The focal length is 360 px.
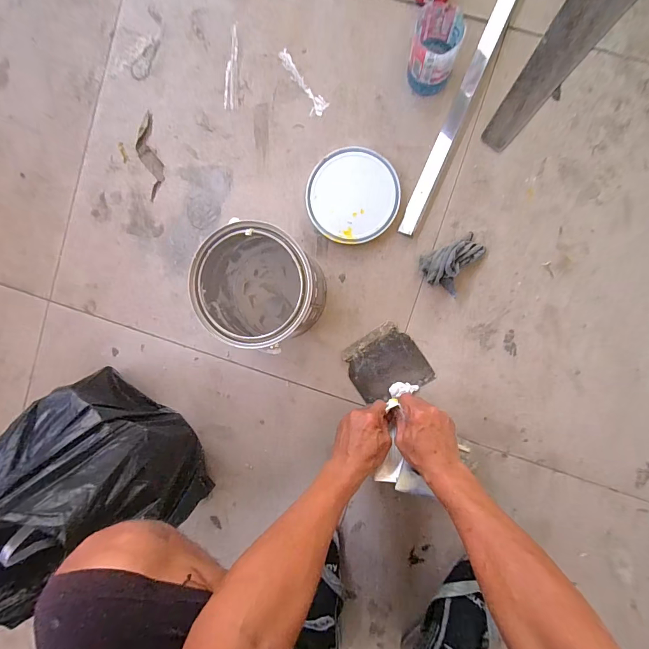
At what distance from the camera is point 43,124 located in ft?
1.999

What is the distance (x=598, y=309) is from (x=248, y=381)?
54.5 centimetres

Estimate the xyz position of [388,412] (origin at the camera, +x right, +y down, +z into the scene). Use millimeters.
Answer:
(95, 130, 518)

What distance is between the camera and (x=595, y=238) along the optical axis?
511 mm

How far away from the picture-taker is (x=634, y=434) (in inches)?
20.06

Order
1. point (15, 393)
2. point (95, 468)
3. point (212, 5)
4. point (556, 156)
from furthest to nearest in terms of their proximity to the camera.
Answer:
point (15, 393) → point (212, 5) → point (556, 156) → point (95, 468)

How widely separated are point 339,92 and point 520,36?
263 millimetres

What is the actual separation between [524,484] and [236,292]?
21.35 inches

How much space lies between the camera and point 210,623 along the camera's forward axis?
28.3 cm

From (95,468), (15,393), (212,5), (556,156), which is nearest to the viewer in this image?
(95,468)

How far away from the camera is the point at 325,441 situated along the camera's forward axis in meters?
0.577

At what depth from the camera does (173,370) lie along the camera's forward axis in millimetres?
602

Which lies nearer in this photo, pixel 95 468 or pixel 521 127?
pixel 95 468

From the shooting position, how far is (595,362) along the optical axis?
51.6 cm

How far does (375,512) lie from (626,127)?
682 mm

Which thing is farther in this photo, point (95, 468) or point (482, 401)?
point (482, 401)

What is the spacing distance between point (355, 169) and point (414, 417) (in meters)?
0.371

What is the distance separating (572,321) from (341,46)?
0.536 metres

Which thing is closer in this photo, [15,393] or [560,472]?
[560,472]

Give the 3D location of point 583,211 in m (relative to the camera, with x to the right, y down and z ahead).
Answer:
(0.376, -0.162, 0.513)

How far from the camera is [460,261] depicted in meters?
0.516

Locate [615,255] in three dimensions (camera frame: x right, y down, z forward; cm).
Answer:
(42.1, -9.9, 50.8)

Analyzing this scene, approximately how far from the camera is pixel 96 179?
603 mm
